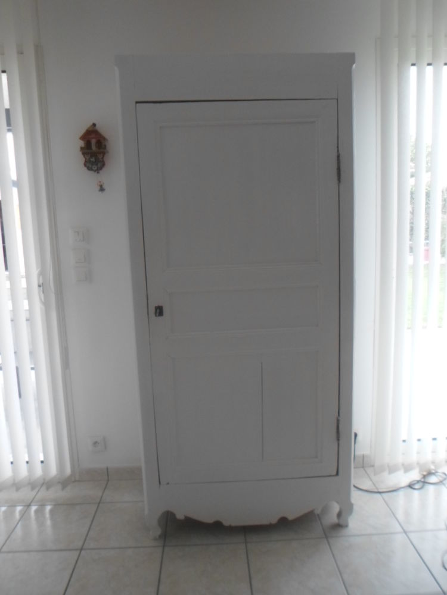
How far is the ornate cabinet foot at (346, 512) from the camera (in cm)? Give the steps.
Opposite edges: (349, 501), (342, 527)
True size ≈ 11.7 cm
Apparent size = √((349 - 342)² + (527 - 501)²) = 27 px
Focal length ≈ 450 px
Depth = focal length · true size / apparent size = 450 · 11.7 / 27 = 195.0 cm
